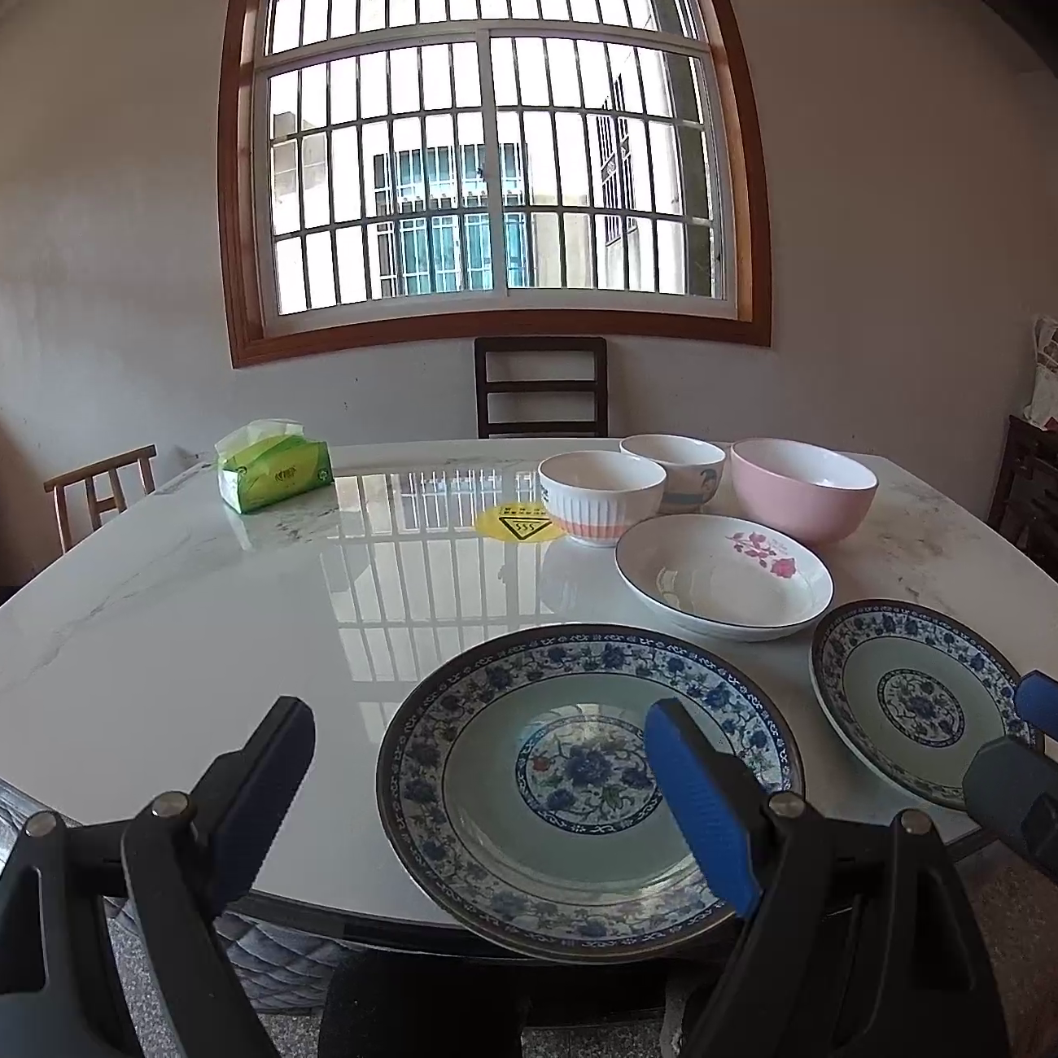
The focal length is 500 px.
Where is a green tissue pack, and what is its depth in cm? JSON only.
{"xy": [271, 461], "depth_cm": 56.3}
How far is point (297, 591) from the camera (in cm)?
39.3
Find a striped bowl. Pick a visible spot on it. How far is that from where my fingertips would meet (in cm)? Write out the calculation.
Where the fingertips would meet: at (475, 693), depth: about 13.1 cm
Striped bowl: at (596, 494), depth: about 38.0 cm
Ahead = object depth - fingertip depth = 38.0 - 13.1 = 24.9 cm
Right of the fingertips: about 9.4 cm
Down from the fingertips: about -8.9 cm
Distance = sqrt(ahead^2 + right^2 + down^2) = sqrt(24.9^2 + 9.4^2 + (-8.9)^2) = 28.1 cm
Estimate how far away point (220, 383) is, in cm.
125.9
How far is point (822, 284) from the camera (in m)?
1.04
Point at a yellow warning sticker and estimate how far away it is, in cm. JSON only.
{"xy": [515, 523], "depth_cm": 48.3}
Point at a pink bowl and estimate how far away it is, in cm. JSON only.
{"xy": [813, 494], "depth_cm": 33.0}
